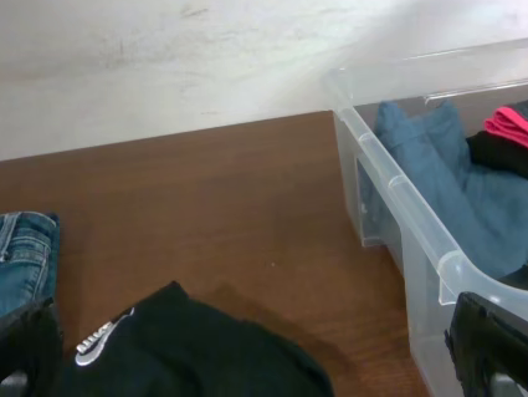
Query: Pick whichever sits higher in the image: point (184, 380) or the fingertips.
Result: the fingertips
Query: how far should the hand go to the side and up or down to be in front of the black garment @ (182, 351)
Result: 1.8 in to the left, 5.0 in down
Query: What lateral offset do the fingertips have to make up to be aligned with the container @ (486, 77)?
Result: 7.9 in to the right
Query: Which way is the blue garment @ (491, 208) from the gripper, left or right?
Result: right
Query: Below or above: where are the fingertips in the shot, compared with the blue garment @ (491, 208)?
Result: below
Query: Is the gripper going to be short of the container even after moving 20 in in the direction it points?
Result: no
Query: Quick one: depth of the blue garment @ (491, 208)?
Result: roughly 11.2 in
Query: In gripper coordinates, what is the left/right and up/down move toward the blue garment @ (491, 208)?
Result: 6.5 in to the right, 2.9 in down
